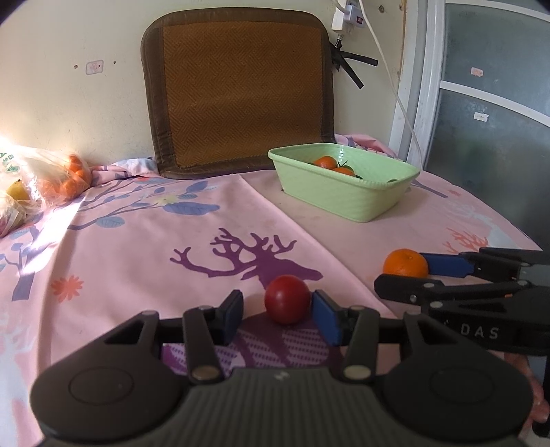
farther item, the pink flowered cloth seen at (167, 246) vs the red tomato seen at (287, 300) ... The pink flowered cloth.
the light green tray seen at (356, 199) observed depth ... 25.6 cm.
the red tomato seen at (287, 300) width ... 2.7 cm.
